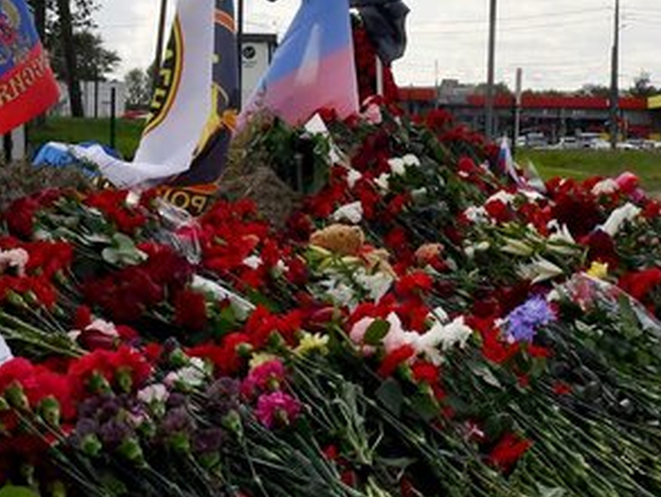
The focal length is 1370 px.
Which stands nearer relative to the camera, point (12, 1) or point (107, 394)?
point (107, 394)

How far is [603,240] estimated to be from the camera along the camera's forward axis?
6061 mm

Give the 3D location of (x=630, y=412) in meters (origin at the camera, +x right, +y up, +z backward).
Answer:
(0.98, -0.53, -4.44)

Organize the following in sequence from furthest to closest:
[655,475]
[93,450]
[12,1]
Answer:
1. [12,1]
2. [655,475]
3. [93,450]

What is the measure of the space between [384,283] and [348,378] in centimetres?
109

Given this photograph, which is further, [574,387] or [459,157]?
[459,157]

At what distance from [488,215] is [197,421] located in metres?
4.23

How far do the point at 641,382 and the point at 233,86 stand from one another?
7.97 ft

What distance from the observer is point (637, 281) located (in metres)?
5.53

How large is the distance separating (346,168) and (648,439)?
2.96 meters

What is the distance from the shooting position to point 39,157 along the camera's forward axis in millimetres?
5706

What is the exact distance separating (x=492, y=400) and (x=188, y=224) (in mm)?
1570

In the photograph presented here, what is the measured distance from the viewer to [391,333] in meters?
3.53

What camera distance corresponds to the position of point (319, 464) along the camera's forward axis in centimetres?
286

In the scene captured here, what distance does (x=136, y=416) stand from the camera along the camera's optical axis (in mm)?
2506

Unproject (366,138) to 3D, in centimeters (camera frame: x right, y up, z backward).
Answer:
(20, 59, -744)

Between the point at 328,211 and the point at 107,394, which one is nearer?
the point at 107,394

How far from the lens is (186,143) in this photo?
233 inches

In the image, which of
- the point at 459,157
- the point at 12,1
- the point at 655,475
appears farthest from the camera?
the point at 459,157

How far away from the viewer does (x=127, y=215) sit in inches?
173

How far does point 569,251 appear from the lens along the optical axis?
6.14m

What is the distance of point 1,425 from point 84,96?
32580 mm

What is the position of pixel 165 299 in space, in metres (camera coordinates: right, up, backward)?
(-0.46, -0.14, -3.82)
